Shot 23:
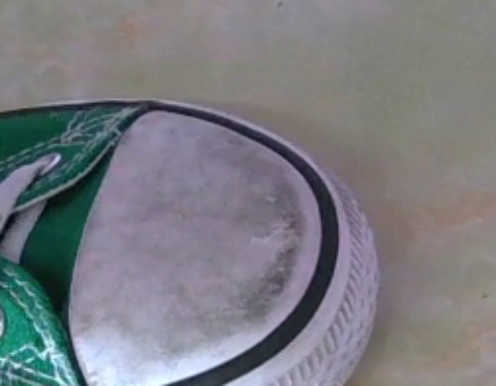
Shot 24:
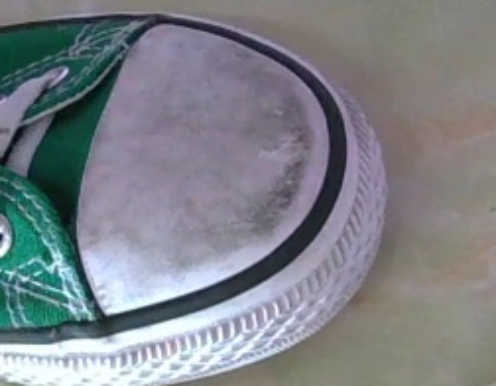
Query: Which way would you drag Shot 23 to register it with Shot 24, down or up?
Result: up
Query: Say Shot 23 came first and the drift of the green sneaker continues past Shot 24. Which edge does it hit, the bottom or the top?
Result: the top
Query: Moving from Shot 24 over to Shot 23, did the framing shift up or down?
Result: up
